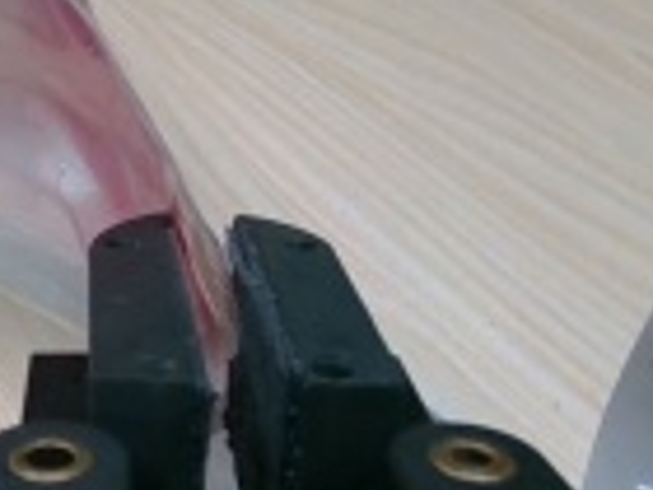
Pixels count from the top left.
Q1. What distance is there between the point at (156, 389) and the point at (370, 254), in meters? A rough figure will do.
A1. 0.26 m

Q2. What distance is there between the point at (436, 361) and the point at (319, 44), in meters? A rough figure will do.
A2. 0.16 m

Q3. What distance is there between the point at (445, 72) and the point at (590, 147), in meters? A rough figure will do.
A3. 0.06 m

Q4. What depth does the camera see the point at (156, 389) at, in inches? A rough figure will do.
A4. 3 in

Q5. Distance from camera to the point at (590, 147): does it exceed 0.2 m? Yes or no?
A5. yes

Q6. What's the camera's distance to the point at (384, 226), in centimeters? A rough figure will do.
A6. 34 cm

